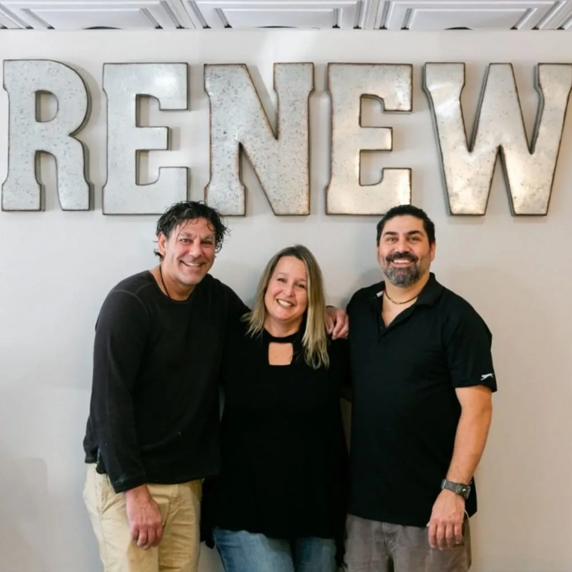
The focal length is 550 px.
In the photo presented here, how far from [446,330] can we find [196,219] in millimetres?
853

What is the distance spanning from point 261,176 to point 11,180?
0.95 meters

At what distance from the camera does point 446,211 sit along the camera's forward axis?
2.10 metres

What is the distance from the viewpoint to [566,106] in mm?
2049

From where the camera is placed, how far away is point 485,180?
80.7 inches

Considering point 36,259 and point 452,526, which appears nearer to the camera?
point 452,526

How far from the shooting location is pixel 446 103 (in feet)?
6.72

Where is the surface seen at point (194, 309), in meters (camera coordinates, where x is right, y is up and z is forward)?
(-0.30, -0.08, 1.79)

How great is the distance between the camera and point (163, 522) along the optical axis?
1734mm

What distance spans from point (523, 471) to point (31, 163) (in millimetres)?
2226

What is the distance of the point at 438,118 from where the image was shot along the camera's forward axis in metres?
2.05

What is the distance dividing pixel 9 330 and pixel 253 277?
970 millimetres

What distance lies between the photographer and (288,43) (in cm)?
209

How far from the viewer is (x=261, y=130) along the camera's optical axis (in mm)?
2049

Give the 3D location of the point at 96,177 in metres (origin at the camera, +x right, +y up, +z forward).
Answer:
(-0.73, 0.42, 2.11)

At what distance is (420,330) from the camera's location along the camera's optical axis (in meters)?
1.71

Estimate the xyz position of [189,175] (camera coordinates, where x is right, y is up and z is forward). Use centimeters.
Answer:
(-37, 42, 208)

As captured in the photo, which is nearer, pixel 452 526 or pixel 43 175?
pixel 452 526

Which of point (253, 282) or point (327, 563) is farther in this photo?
point (253, 282)

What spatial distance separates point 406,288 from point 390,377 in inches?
11.7

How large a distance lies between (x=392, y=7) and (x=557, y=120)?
743 millimetres
